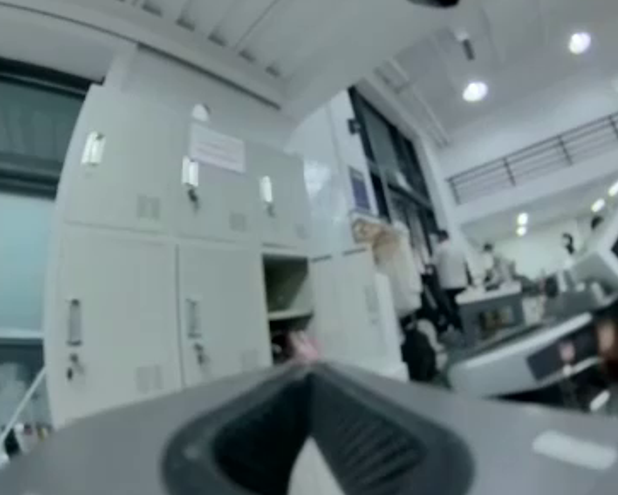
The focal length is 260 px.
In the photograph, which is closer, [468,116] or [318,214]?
[318,214]

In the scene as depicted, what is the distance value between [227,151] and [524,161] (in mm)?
6887

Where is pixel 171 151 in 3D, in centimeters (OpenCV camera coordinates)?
(-42.6, -29.7, 70.8)

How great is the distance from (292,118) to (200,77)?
2.629 ft

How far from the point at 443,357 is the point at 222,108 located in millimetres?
2550

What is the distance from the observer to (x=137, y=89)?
1077 millimetres

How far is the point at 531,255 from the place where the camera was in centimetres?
490.3

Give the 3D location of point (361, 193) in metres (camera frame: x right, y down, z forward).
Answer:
(0.511, -0.526, 2.455)

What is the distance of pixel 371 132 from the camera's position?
412.5cm

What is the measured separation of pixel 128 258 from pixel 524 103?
778.8cm

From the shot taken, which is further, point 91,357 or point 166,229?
point 166,229

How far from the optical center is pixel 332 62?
4.886 ft

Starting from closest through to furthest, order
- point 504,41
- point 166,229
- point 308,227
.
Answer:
point 166,229
point 308,227
point 504,41

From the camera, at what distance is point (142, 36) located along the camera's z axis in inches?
41.53

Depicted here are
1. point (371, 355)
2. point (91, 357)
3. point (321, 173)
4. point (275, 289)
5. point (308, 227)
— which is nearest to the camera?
point (91, 357)

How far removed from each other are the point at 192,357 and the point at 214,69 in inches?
66.78

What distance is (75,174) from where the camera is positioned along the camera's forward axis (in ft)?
1.623

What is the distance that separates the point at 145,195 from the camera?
62.6cm

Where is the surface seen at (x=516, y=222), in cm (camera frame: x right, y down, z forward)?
(490.4, -54.7, 512.1)

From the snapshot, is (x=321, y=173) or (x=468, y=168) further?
(x=468, y=168)

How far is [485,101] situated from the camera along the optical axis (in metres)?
4.858

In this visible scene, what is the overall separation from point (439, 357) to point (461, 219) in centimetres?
511.9

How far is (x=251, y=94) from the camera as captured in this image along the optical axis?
169.5 cm
